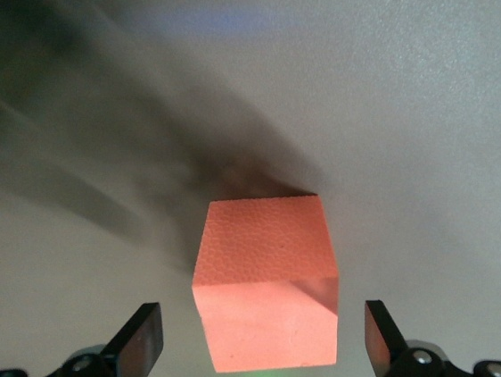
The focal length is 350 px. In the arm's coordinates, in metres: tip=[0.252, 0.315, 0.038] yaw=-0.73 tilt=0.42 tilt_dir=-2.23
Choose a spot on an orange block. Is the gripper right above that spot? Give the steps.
Orange block: pixel (266, 281)
Where the gripper would land: (264, 305)
Offset right in the image ≈ 0.003 m
Offset up in the image ≈ 0.035 m
Image right, in the arm's axes = (cos(yaw), sin(yaw)) = (cos(-0.73), sin(-0.73)) = (0.745, -0.667)
Image up, in the arm's axes = (-sin(yaw), cos(yaw)) = (0.667, 0.745)
Move = offset right × image right + offset up × image up = 0.003 × (0.745, -0.667) + 0.035 × (0.667, 0.745) = (0.026, 0.024) m
Goal = tip + move = (0.252, 0.315) + (0.026, 0.024) = (0.278, 0.339) m
Length of the move = √(0.026² + 0.024²) = 0.035 m
Lined up (within 0.02 m)? 0.035 ≥ 0.02, so no
